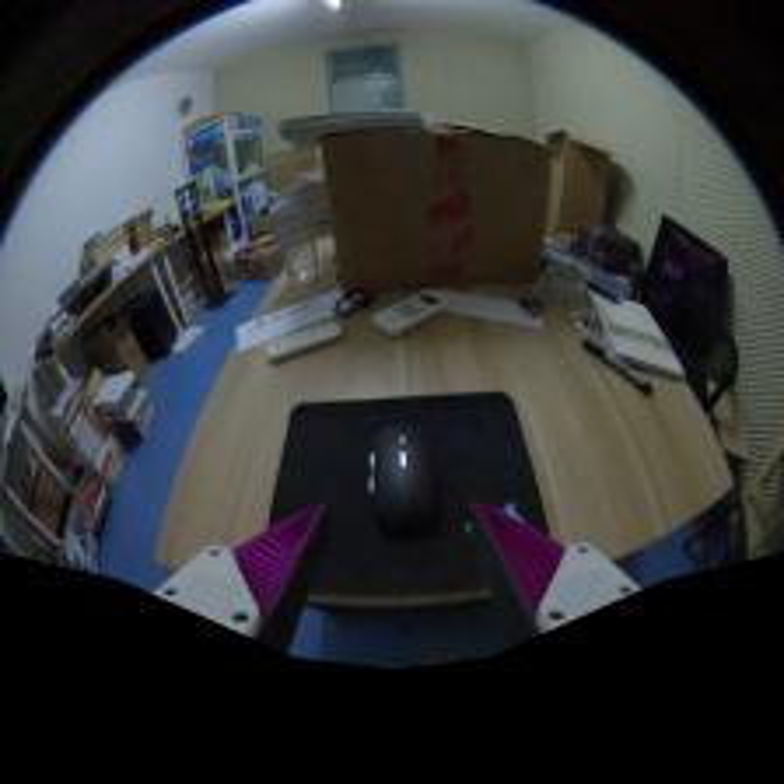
breadth of the mouse @ (x=400, y=460) (cm): 5.3
